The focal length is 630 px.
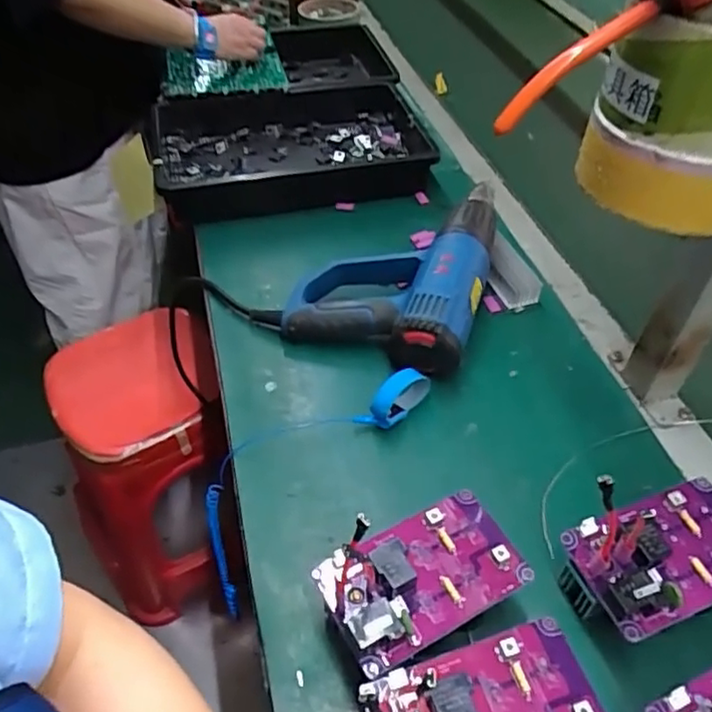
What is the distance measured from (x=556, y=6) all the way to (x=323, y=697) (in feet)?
4.394

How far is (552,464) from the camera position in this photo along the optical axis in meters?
0.580

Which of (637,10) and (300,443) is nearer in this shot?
(637,10)

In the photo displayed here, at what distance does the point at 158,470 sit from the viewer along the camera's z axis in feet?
3.064

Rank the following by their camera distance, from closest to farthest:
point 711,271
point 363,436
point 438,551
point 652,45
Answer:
point 652,45 → point 438,551 → point 711,271 → point 363,436

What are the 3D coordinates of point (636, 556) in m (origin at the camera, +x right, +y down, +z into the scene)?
(0.199, 0.143, 0.451)

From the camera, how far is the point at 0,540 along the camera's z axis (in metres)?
0.293

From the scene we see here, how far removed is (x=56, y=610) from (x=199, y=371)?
684 millimetres

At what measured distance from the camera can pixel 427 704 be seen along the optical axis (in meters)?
0.382

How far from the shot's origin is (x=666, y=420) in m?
0.616

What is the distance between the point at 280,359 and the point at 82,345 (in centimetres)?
52.1

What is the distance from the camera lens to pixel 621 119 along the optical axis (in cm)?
40.0

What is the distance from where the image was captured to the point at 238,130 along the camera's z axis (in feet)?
2.941

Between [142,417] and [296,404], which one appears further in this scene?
[142,417]

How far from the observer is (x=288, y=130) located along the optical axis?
91.1 centimetres

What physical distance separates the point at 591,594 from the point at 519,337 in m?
0.302

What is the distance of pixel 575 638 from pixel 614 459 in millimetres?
173

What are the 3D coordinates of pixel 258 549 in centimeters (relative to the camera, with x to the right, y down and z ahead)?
(-7.9, 15.7, 51.5)

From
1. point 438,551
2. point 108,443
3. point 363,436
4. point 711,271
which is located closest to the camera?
point 438,551

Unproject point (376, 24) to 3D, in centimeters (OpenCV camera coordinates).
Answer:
(3.8, -60.6, 115.9)

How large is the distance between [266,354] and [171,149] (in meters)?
0.384

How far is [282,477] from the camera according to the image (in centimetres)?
56.2

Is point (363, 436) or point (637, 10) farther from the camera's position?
point (363, 436)
